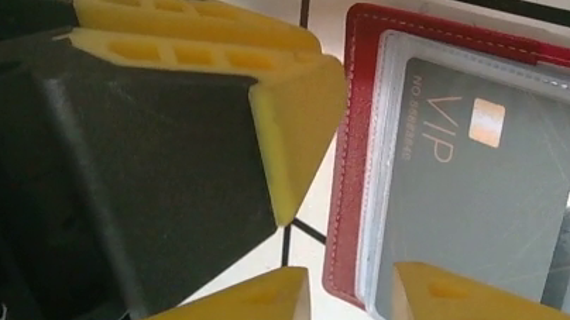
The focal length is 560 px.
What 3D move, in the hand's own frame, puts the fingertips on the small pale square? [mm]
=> Head 36 mm to the right, 2 mm up and 57 mm forward.
